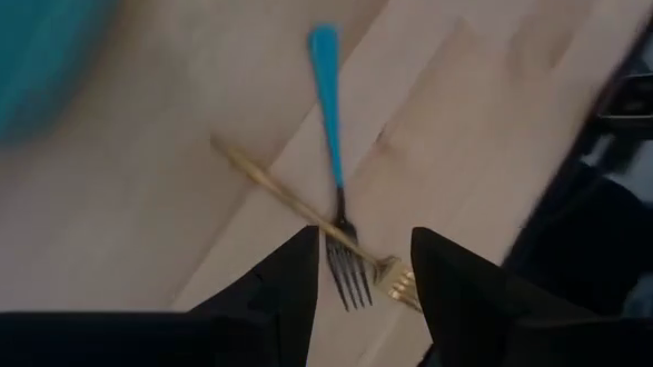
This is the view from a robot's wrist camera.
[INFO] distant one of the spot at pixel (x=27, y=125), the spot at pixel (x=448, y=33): The spot at pixel (x=448, y=33)
